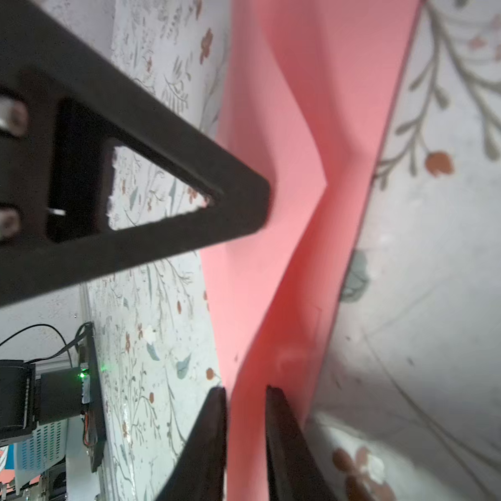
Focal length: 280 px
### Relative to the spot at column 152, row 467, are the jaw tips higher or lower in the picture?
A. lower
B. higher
B. higher

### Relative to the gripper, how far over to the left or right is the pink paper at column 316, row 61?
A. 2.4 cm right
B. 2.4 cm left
A. 2.4 cm right

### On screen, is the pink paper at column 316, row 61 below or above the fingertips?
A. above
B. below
A. above

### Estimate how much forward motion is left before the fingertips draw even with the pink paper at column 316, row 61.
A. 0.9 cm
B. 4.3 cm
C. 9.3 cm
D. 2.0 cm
B. 4.3 cm

